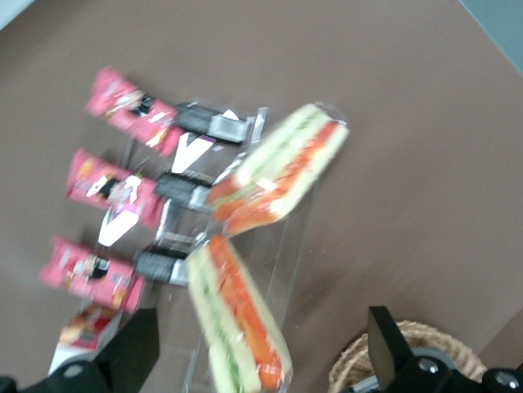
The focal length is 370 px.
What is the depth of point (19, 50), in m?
0.483
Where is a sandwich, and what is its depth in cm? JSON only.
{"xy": [279, 170], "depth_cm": 27.6}
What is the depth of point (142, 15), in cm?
49.5
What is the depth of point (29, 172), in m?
0.487
